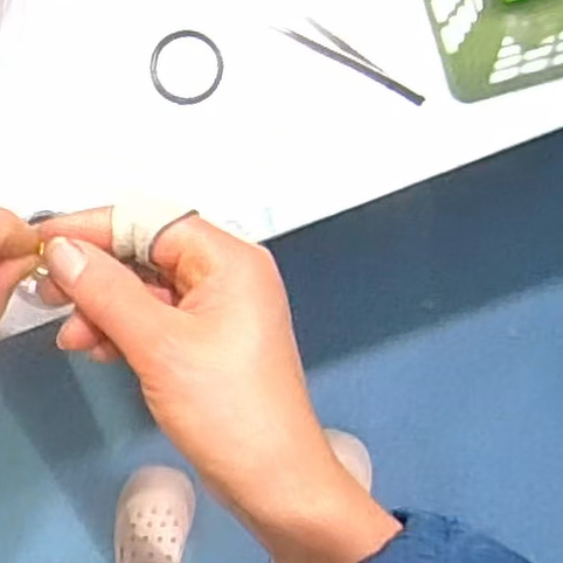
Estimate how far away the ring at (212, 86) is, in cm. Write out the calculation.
Endpoints: (186, 29), (186, 105)
Real size ~ 4.3 cm
Size in pixels = 105 - 29 = 76 px
Focal length ~ 820 px
Distance = focal length * real size / size in pixels = 820 * 4.3 / 76 = 46.4 cm
